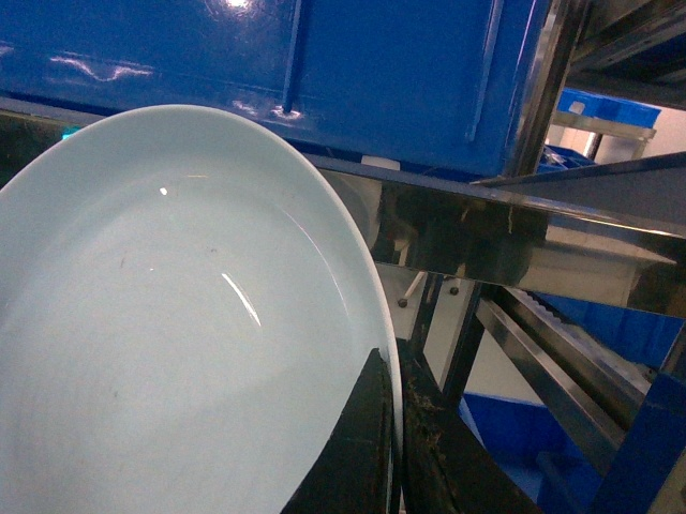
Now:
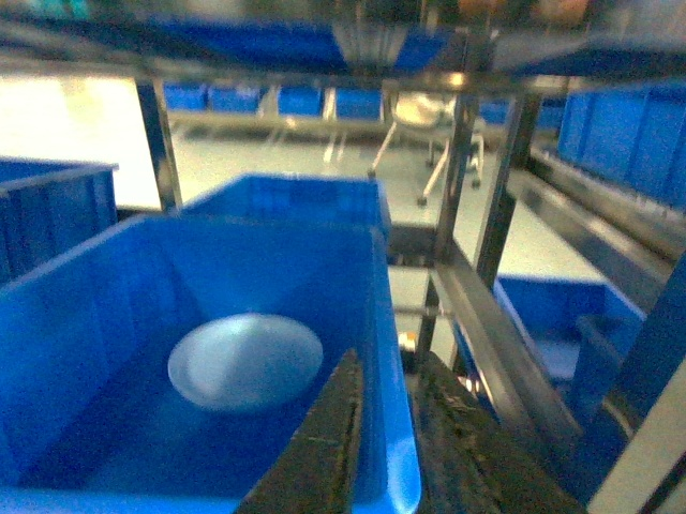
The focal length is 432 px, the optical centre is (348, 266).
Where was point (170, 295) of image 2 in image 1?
hidden
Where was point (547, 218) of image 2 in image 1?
[507, 350]
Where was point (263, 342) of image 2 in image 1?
hidden
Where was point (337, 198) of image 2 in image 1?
hidden
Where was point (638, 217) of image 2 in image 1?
[589, 366]
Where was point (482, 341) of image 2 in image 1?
hidden
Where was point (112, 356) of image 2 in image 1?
hidden
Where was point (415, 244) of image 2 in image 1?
hidden
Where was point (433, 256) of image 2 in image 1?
hidden
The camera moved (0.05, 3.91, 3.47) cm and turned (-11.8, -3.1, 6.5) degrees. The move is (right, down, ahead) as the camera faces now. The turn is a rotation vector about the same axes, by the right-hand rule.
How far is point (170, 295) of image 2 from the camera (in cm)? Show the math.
Same point in image 1: hidden, so can't triangulate
Depth by eye ≈ 60.4 cm
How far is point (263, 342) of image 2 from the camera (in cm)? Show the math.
Same point in image 1: hidden, so can't triangulate
Depth by eye ≈ 58.0 cm
